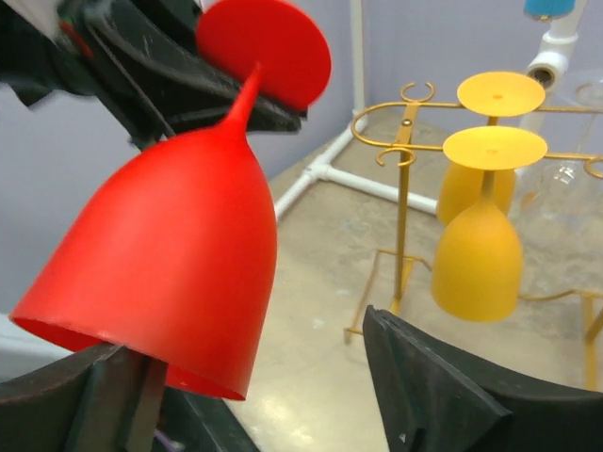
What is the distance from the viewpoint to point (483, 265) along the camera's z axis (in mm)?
372

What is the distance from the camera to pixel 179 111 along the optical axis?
0.237 m

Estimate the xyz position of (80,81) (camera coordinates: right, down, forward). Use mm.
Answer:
(-118, -77, 209)

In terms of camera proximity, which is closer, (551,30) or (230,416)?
(551,30)

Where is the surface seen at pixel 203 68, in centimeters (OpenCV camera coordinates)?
(-5.2, -8.3, 21.3)

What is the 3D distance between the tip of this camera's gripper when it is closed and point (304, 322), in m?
0.516

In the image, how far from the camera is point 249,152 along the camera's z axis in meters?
0.169

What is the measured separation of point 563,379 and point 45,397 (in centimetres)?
62.4

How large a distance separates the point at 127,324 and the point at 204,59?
162 millimetres

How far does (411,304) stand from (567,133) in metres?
0.413

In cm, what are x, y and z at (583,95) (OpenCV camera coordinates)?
(25.4, -11.8, 38.6)

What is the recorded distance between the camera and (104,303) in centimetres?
10.5

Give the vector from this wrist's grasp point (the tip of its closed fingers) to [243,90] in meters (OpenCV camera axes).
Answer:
(-0.017, -0.095, 0.054)

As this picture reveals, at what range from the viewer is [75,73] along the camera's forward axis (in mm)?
205

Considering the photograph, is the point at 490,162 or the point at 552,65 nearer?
the point at 490,162

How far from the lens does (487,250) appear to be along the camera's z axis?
1.210 ft

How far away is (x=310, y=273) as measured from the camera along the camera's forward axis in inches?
28.02

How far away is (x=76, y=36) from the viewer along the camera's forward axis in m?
0.185

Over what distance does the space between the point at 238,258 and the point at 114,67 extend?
13.6cm

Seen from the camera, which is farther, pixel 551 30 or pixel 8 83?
pixel 551 30

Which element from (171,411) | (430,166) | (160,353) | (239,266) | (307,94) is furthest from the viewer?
(430,166)

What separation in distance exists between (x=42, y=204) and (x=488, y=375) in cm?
70.5

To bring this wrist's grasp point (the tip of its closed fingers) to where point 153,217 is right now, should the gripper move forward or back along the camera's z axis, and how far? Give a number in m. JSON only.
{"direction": "back", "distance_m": 0.023}

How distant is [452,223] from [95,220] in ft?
1.122

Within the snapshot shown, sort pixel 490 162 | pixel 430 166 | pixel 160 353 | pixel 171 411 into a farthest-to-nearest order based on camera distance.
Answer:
pixel 430 166, pixel 171 411, pixel 490 162, pixel 160 353

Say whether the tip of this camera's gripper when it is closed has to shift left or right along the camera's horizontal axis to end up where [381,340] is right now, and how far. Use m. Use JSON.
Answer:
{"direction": "right", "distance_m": 0.034}

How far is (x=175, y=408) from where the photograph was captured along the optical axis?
53.0 cm
